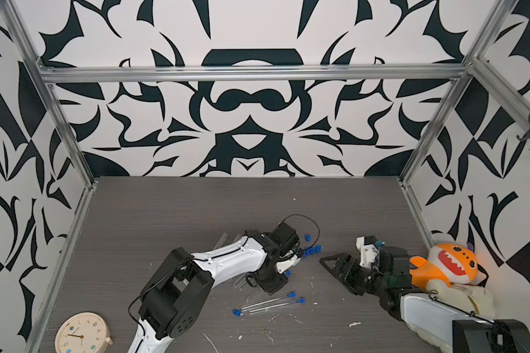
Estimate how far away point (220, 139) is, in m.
1.168
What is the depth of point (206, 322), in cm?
89.6
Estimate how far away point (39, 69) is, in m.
0.935
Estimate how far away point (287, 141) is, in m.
1.178
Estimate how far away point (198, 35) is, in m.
0.900
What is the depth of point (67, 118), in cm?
109.8
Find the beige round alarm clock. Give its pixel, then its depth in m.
(83, 338), 0.838 m
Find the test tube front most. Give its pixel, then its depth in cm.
(301, 300), 93.0 cm
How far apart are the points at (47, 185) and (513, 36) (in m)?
1.324
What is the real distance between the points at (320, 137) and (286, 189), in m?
0.227
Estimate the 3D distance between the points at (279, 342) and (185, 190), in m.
0.652
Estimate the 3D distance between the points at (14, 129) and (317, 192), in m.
0.977
